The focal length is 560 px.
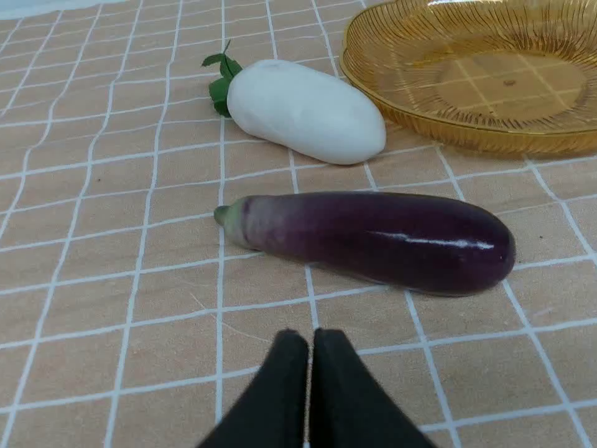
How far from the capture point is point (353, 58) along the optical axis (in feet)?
1.380

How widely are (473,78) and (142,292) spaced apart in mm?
291

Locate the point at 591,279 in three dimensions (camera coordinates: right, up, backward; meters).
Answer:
(0.142, -0.027, -0.274)

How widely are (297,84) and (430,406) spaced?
0.213m

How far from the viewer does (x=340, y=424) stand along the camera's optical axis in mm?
80

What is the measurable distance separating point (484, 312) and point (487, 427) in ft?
0.196

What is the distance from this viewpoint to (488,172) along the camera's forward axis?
13.61 inches

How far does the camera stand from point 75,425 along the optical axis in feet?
0.816

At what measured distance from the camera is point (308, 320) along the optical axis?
276 mm

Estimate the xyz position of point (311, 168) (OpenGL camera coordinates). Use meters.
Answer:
(0.008, 0.037, -0.372)

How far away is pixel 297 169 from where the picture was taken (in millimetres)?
373

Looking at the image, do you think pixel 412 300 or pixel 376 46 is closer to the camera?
pixel 412 300

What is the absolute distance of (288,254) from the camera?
0.967ft

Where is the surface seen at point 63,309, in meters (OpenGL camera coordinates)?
(-0.127, -0.046, -0.303)

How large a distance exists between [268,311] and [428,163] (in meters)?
0.150

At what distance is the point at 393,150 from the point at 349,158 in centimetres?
3.6

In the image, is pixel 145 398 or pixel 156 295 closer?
pixel 145 398

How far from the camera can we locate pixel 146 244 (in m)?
0.334

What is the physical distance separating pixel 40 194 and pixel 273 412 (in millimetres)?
354

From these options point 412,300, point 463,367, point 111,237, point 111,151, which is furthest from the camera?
point 111,151

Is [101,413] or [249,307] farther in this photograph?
[249,307]

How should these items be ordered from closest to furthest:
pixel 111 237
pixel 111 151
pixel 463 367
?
pixel 463 367 < pixel 111 237 < pixel 111 151

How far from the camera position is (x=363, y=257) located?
0.266 metres
